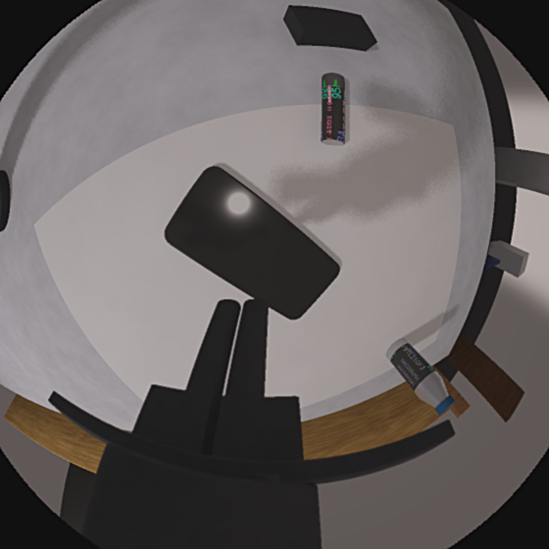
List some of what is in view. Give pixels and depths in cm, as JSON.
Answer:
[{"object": "bottle", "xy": [420, 375], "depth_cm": 21.0}, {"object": "battery", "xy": [332, 109], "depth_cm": 12.1}, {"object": "phone", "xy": [250, 244], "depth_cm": 16.6}]

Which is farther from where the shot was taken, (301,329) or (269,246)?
(301,329)

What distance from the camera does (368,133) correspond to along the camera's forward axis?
0.15 meters

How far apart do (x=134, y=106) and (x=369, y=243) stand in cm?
26.9

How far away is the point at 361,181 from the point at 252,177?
0.10 metres

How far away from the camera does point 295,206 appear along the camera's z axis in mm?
169

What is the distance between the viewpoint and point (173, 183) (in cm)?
14.1

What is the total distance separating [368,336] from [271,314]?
0.15m

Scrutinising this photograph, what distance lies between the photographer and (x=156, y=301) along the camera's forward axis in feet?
0.58

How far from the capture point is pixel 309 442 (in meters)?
0.39

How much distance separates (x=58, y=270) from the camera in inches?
5.35

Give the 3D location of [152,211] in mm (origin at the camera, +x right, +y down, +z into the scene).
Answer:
(-105, -54, 145)

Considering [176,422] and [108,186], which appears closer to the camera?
[176,422]

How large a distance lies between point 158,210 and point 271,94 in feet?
0.46

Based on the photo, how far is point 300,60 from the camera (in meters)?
0.11

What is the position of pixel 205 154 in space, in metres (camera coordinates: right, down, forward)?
(-0.056, -0.097, 0.137)

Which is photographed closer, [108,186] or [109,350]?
[108,186]

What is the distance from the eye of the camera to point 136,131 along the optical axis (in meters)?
0.11
